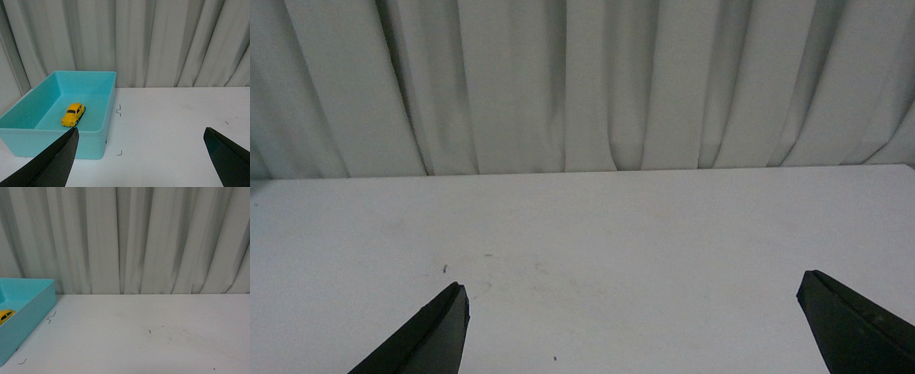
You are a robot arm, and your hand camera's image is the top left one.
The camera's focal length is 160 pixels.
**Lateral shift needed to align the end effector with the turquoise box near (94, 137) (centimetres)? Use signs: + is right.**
-7.2

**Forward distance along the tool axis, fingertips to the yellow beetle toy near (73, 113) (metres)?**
0.282

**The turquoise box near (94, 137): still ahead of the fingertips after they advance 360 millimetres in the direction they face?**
No.

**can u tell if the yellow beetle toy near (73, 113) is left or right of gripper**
left

